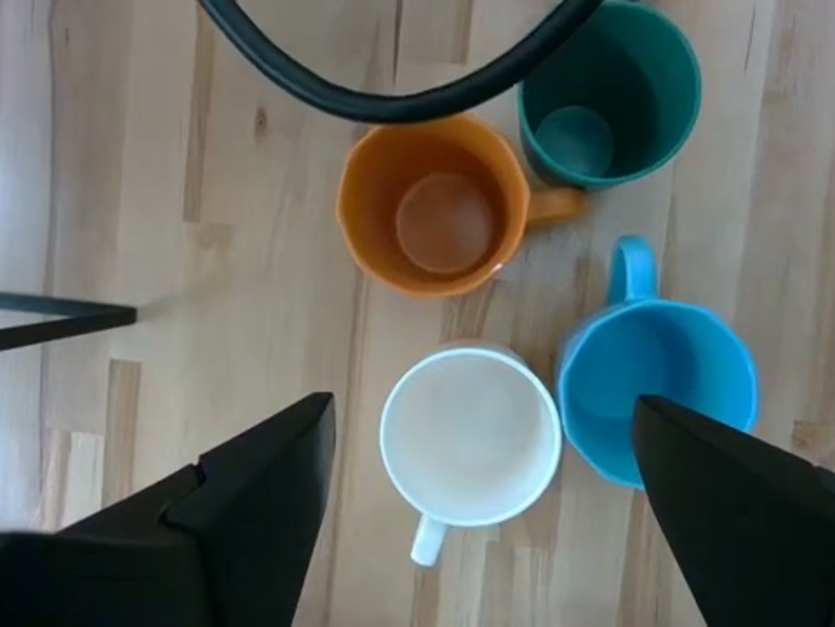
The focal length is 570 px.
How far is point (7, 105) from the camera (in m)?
0.371
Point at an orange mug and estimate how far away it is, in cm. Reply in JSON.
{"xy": [430, 208], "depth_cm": 34.7}
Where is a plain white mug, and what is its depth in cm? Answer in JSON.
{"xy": [470, 434], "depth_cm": 32.7}
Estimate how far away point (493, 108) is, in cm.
34.7
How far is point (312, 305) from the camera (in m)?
0.362
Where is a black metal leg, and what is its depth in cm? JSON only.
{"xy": [14, 337], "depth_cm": 27.4}
